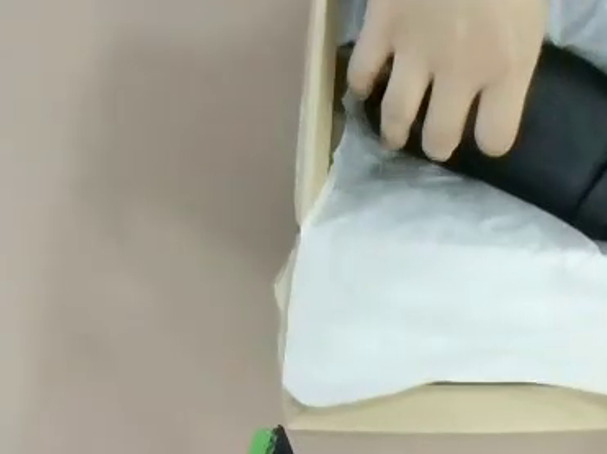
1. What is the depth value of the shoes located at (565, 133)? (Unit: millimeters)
About 313 mm.
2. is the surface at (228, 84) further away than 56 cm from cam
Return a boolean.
False
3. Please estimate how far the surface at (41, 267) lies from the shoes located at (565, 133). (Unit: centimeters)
About 40.5 cm.
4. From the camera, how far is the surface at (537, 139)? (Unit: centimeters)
About 31.9 cm.
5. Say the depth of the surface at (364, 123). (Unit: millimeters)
About 349 mm.
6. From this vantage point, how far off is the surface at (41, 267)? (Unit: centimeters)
About 46.3 cm.
